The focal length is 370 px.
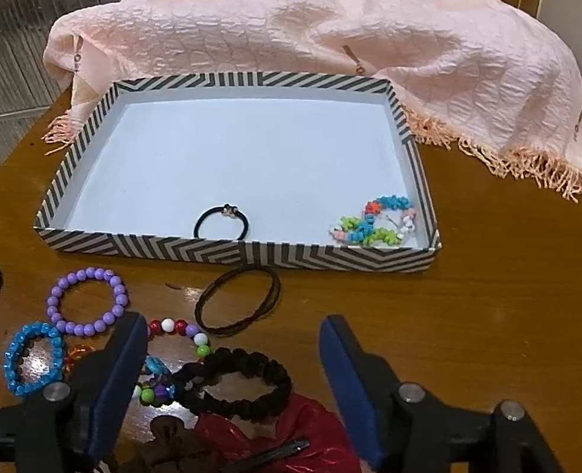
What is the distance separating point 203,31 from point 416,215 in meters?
0.311

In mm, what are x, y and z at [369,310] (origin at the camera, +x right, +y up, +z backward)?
(60, -55, -263)

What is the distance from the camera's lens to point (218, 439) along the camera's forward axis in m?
0.193

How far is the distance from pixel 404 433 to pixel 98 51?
49.3cm

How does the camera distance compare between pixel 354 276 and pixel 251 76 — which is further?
pixel 251 76

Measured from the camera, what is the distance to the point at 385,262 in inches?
10.52

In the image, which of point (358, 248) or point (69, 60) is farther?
point (69, 60)

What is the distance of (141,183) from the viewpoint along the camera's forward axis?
32.9cm

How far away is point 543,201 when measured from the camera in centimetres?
33.6

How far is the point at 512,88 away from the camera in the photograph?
322mm

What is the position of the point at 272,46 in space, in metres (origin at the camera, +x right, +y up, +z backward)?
(-0.015, 0.220, -0.383)

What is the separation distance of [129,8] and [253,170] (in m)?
0.278

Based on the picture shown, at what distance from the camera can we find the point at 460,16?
1.086 feet

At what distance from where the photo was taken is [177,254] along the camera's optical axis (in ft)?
0.883

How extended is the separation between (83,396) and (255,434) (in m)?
0.169

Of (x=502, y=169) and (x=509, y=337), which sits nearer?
(x=509, y=337)

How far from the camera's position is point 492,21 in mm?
321

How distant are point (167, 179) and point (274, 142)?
0.115m

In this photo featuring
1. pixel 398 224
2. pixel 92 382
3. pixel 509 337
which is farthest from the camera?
pixel 398 224

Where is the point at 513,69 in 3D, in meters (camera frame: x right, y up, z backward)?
(0.249, 0.173, -0.310)

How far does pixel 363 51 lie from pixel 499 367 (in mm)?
369

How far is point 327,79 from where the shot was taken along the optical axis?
0.382 meters

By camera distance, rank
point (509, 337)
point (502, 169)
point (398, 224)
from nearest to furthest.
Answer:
point (509, 337)
point (398, 224)
point (502, 169)
